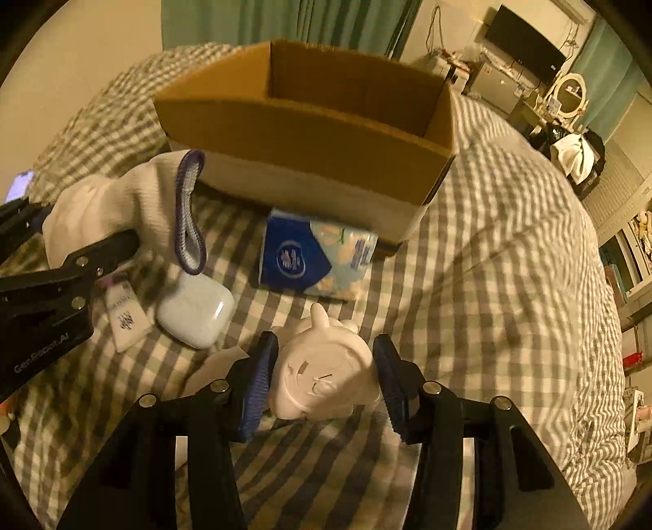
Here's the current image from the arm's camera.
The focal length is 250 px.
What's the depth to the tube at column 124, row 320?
about 126 mm
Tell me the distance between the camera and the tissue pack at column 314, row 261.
about 154 mm
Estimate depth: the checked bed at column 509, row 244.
about 171 mm
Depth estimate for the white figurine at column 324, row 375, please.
about 94 mm
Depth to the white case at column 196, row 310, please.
about 137 mm
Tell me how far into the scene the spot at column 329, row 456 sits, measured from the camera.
about 96 mm
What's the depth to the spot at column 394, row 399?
about 74 mm
